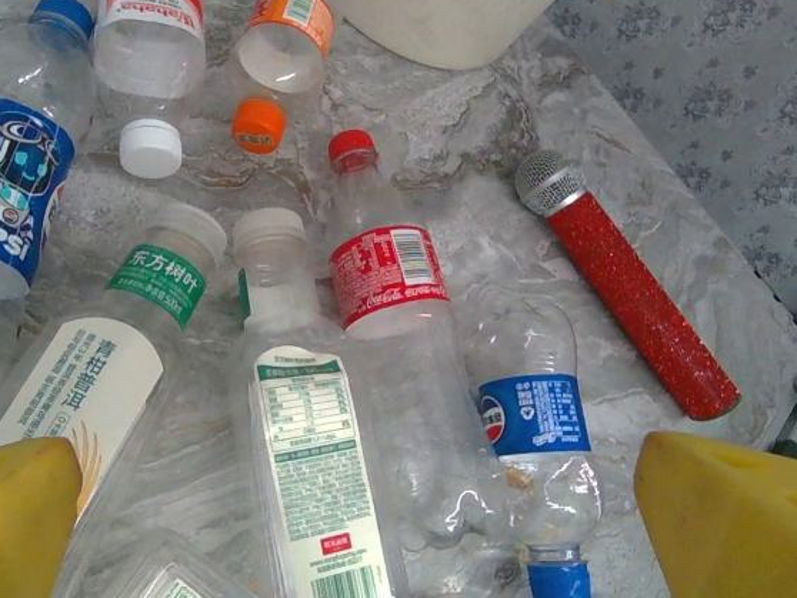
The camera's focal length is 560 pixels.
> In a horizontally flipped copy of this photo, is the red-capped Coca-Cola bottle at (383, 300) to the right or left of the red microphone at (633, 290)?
right
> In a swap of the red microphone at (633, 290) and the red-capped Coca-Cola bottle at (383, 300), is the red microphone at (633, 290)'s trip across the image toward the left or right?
left
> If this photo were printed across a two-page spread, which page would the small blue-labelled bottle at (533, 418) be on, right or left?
right
